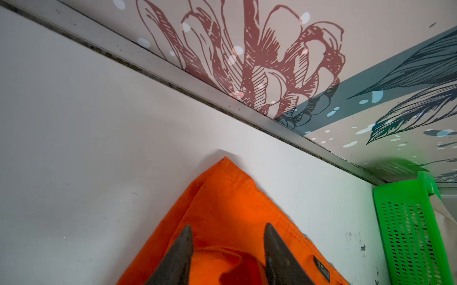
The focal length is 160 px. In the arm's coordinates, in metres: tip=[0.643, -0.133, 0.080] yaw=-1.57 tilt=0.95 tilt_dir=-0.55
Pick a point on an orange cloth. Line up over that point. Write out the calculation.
Orange cloth: pixel (227, 211)
Going straight down, the gripper lands at: (189, 220)
Gap right in the image ≈ 0.039 m
Gap up in the image ≈ 0.004 m
Image right, in the arm's axes = (cos(yaw), sin(yaw)) = (cos(-1.57), sin(-1.57)) = (0.001, -1.000)
Image up, in the arm's axes = (-sin(yaw), cos(yaw)) = (1.000, 0.001)
Move = gap right × image right + gap up × image up = 0.039 × (0.001, -1.000) + 0.004 × (1.000, 0.001) = (0.004, -0.039) m
New position = tip + move = (0.643, -0.133) + (0.004, -0.039) = (0.647, -0.172) m
Length of the move = √(0.004² + (-0.039)²) = 0.039 m
Lined up already (within 0.02 m)? 0.039 ≥ 0.02, so no
